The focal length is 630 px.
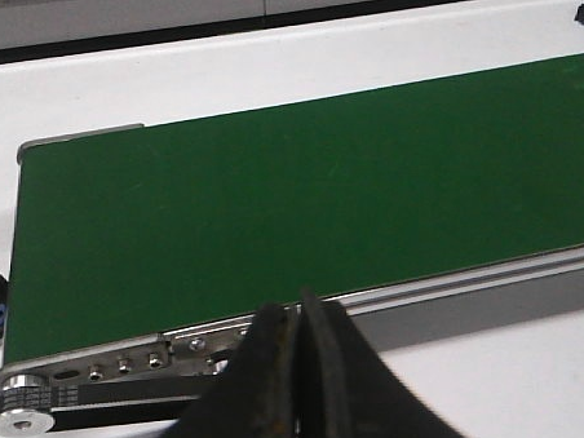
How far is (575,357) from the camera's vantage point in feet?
1.216

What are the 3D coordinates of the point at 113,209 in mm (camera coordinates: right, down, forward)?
(-103, -5, 364)

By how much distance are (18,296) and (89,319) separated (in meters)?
0.043

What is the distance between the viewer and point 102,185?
0.377 m

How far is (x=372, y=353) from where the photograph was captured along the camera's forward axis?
0.097 m

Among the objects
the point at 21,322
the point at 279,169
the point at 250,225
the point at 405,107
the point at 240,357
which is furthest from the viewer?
the point at 405,107

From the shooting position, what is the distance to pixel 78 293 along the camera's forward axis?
33.0 cm

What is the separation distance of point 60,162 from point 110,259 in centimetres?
8.6

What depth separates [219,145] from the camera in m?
0.393

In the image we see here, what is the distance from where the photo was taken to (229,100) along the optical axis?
521 mm

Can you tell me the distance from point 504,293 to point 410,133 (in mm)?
111

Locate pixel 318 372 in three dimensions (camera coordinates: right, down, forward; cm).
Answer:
(0.4, 2.3, 9.7)

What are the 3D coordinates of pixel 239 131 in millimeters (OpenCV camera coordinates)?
(-33, -56, 401)

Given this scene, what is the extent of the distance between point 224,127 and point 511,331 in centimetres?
21.6

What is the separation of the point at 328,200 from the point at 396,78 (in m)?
0.211

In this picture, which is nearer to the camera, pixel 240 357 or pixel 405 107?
pixel 240 357

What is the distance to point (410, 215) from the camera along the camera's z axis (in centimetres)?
35.2

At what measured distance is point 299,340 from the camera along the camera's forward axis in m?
0.115

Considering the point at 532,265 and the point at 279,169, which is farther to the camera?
the point at 279,169

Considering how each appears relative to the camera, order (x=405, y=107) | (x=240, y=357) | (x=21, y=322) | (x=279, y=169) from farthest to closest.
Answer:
(x=405, y=107) → (x=279, y=169) → (x=21, y=322) → (x=240, y=357)

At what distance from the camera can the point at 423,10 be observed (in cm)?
58.7

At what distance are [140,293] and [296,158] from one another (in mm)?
124

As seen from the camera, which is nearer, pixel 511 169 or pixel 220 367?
pixel 220 367
